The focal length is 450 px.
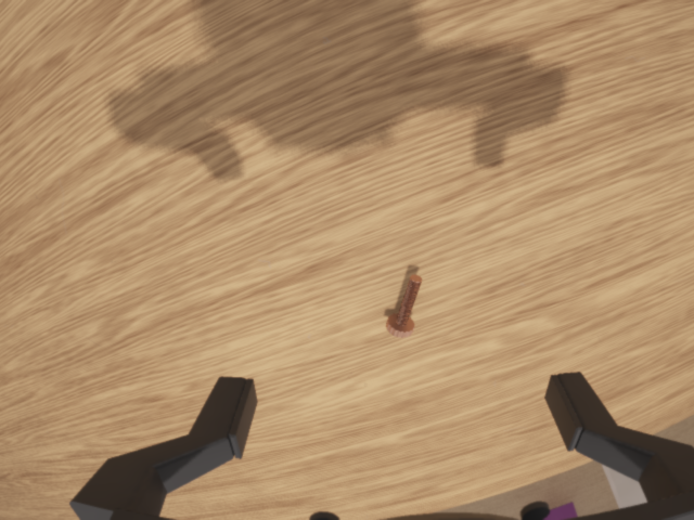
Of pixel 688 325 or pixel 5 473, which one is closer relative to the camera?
pixel 688 325

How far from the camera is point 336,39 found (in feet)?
0.508

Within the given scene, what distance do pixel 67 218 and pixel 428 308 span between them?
0.189m

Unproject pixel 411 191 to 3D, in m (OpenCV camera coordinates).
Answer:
(0.028, -0.030, 0.192)

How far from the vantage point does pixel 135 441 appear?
0.304 m

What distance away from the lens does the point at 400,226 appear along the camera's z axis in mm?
203

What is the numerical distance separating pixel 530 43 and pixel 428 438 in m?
0.260

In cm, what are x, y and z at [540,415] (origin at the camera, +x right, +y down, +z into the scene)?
(14.0, 11.4, 29.6)

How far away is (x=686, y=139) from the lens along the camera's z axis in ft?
0.576

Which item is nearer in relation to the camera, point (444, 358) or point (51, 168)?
point (51, 168)

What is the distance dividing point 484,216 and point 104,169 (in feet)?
0.568

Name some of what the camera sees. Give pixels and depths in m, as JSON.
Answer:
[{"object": "bolt", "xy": [401, 317], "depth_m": 0.221}]

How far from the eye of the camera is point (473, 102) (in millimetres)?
170

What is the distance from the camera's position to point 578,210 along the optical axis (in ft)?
0.653

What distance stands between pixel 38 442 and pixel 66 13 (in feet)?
1.152

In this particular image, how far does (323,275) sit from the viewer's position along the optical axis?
0.713 ft

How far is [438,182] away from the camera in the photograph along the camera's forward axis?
0.190 metres
